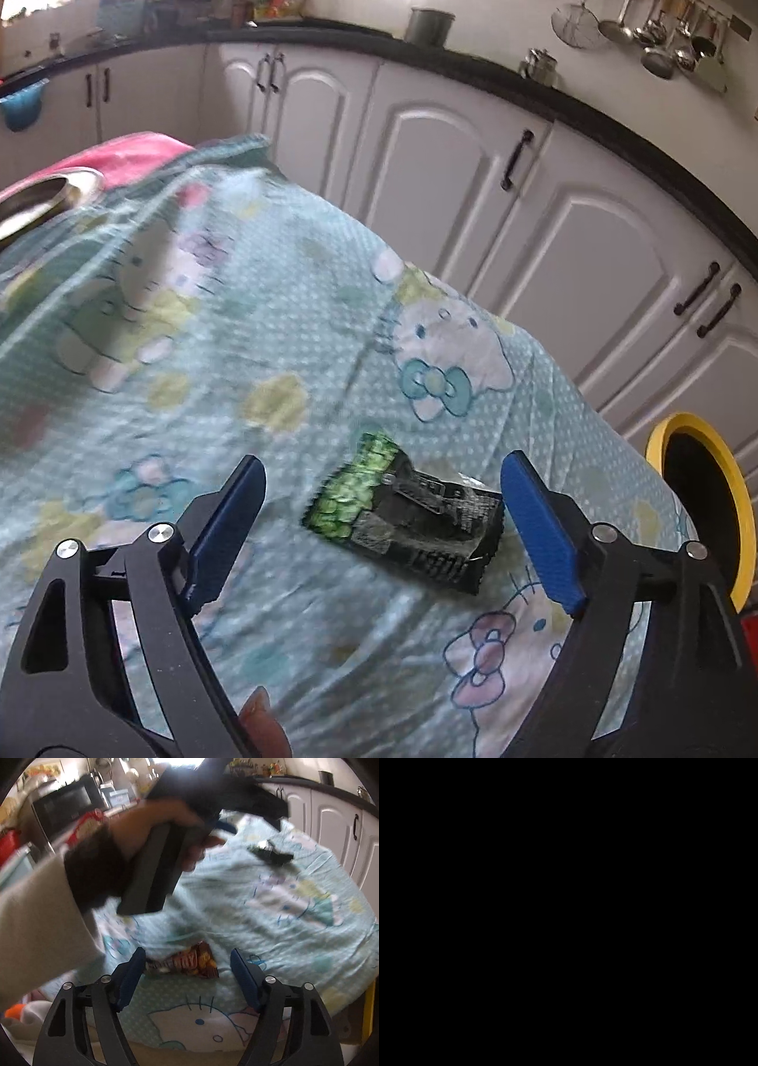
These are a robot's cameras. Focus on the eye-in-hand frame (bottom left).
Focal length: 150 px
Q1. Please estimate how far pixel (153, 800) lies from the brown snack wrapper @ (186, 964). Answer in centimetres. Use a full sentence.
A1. The vector from pixel (153, 800) to the brown snack wrapper @ (186, 964) has a length of 13.6 centimetres.

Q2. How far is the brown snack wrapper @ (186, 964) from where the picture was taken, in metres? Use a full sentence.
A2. The brown snack wrapper @ (186, 964) has a depth from the camera of 0.119 metres.

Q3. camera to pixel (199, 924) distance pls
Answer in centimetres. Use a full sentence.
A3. In this image, the depth of pixel (199, 924) is roughly 15.7 centimetres.

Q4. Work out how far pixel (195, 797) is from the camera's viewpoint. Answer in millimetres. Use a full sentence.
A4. The camera is separated from pixel (195, 797) by 82 millimetres.

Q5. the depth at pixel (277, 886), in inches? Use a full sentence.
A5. Pixel (277, 886) sits 6.3 inches from the camera.

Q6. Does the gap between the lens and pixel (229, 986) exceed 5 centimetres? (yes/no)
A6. Yes.

